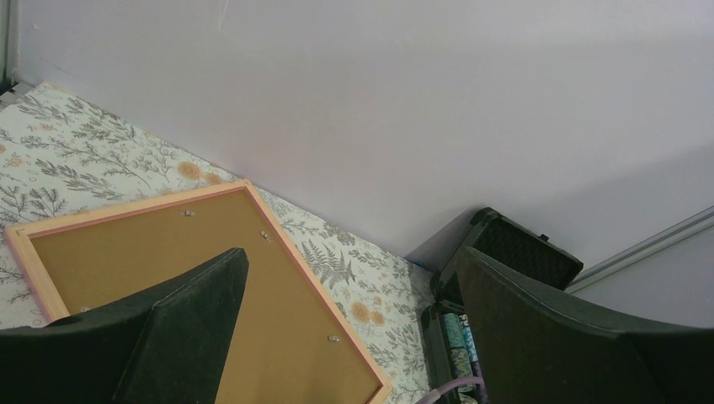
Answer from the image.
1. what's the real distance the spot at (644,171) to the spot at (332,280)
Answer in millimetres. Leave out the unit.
620
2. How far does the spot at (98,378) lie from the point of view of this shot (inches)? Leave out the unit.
2.5
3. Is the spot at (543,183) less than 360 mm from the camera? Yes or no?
No
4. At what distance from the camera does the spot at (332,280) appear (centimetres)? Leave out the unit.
66.2
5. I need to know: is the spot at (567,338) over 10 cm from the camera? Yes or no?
No
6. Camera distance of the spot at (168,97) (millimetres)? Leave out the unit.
561
